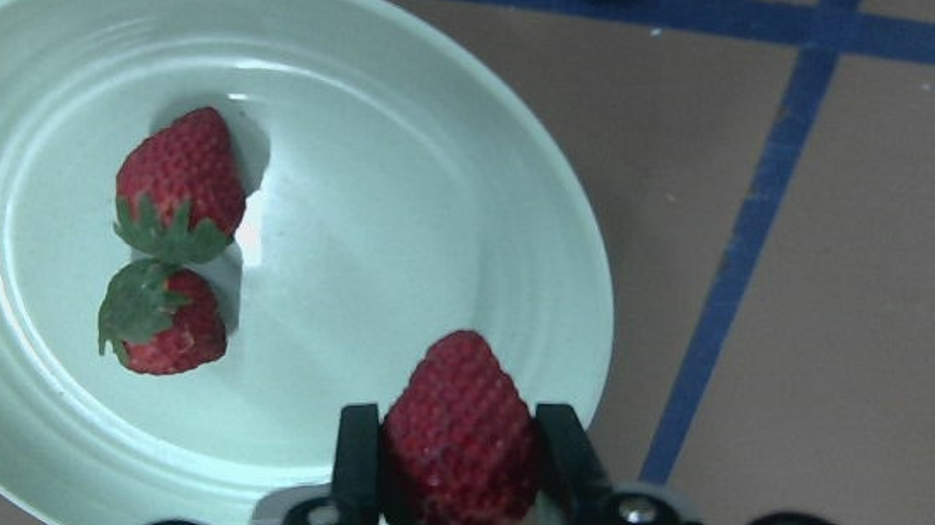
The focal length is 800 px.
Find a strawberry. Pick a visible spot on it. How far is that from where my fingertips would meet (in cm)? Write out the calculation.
Where the fingertips would meet: pixel (460, 448), depth ≈ 15.9 cm
Strawberry: pixel (459, 437), depth ≈ 13.2 cm
Ahead = object depth - fingertip depth = 13.2 - 15.9 = -2.7 cm
Right of the fingertips ≈ -0.2 cm
Down from the fingertips ≈ -0.8 cm
Distance = √(ahead² + right² + down²) = √((-2.7)² + (-0.2)² + (-0.8)²) = 2.8 cm
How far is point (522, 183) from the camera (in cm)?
19.1
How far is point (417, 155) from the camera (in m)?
0.198
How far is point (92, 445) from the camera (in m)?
0.249
